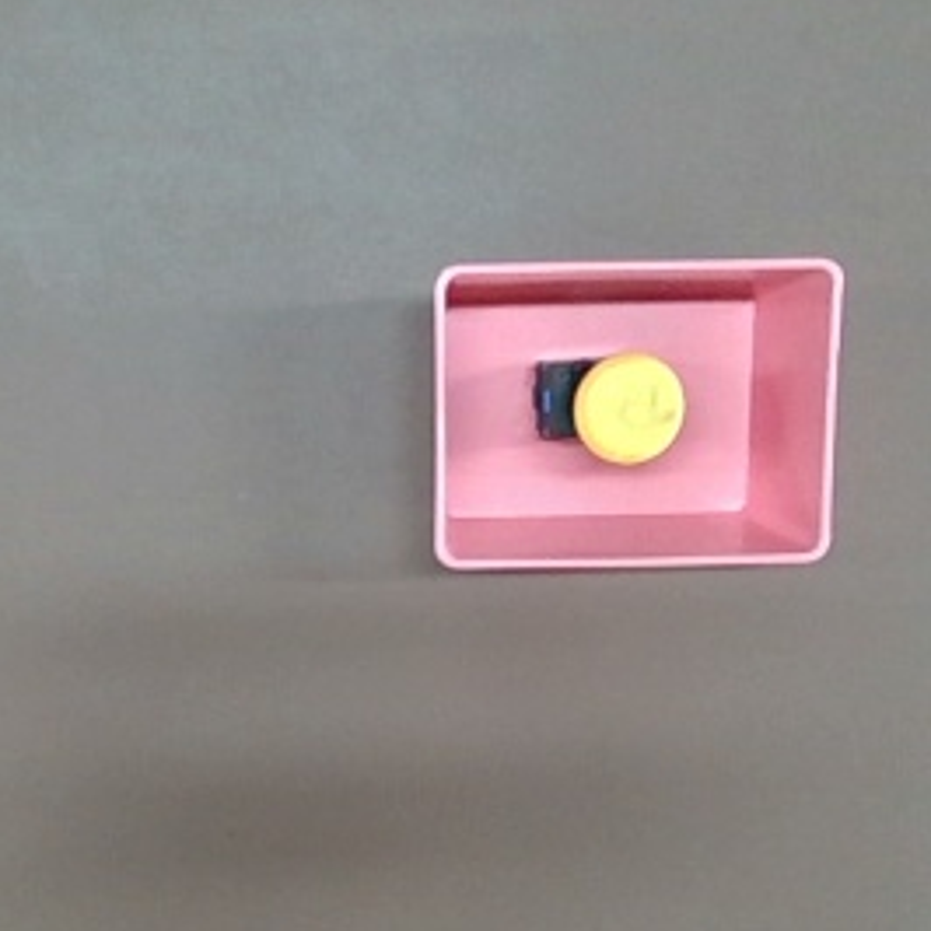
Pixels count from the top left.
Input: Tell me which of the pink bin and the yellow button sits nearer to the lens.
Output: The yellow button.
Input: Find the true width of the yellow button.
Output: 3.8 centimetres.
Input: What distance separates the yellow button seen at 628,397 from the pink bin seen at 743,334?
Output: 10.5 centimetres.
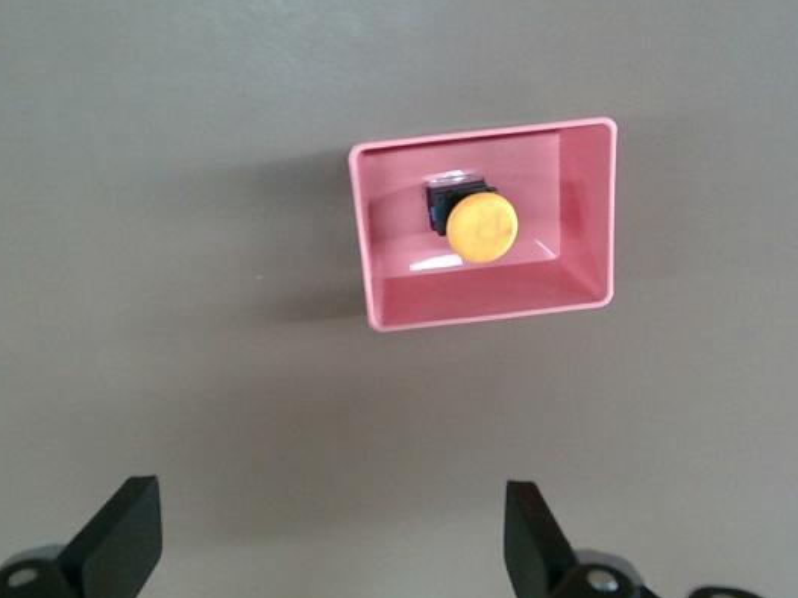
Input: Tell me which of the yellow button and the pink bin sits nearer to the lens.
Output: The yellow button.
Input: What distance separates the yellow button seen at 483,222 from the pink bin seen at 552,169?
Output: 10.3 centimetres.
